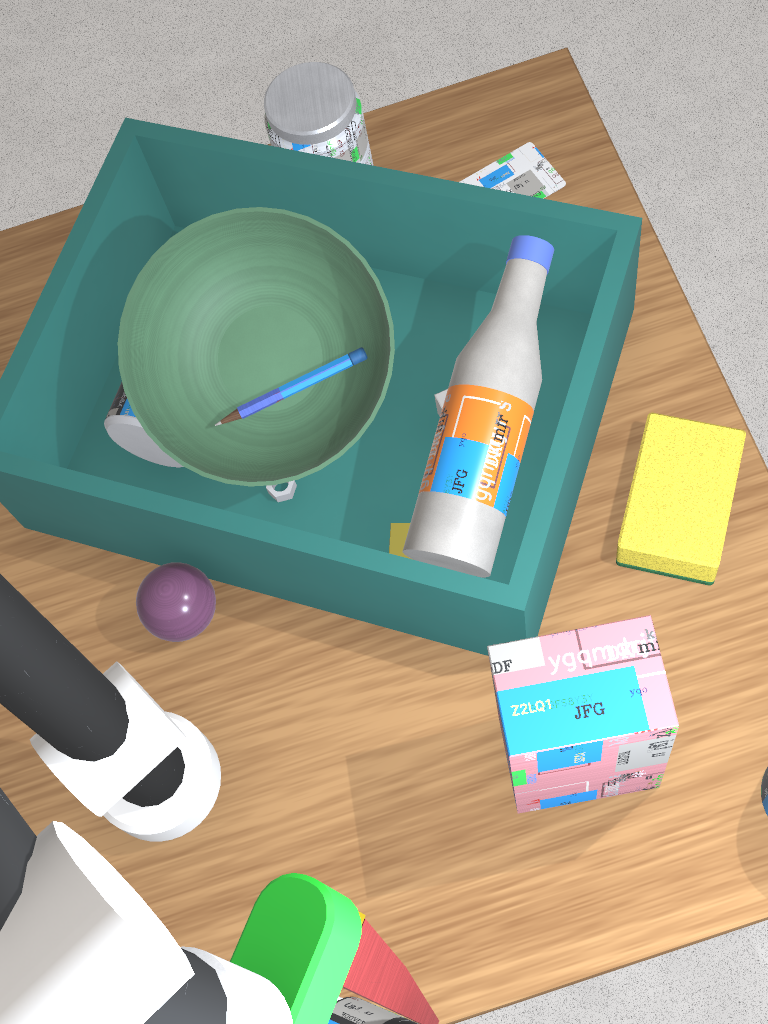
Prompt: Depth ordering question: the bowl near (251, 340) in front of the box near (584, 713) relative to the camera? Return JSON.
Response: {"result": false}

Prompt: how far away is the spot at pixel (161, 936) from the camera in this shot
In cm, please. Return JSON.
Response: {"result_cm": 42.0}

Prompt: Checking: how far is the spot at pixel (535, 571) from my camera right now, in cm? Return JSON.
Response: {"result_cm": 84.7}

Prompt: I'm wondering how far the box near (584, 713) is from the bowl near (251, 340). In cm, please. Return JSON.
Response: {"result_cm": 39.6}

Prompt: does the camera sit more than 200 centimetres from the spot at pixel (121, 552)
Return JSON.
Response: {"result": false}

